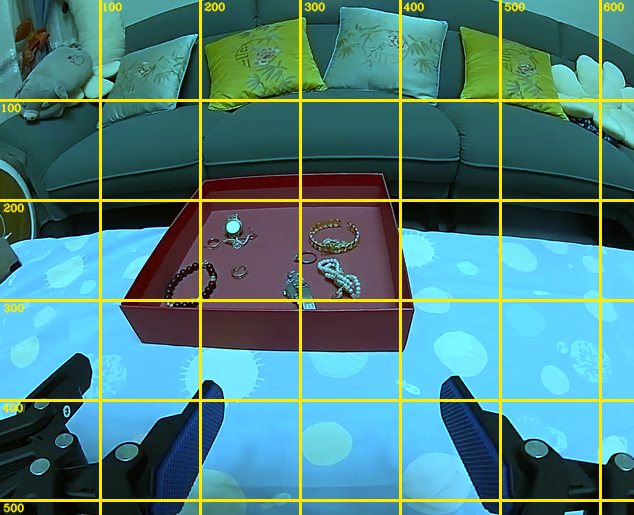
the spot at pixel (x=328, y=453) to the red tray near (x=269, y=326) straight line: 4 inches.
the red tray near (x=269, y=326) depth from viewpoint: 10 inches.
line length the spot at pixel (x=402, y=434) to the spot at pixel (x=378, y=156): 29 inches.
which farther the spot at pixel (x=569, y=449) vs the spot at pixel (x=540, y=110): The spot at pixel (x=540, y=110).
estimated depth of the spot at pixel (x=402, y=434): 8 inches.
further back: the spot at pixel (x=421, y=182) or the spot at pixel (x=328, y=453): The spot at pixel (x=421, y=182).
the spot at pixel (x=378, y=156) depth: 33 inches.
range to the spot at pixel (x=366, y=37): 41 inches.
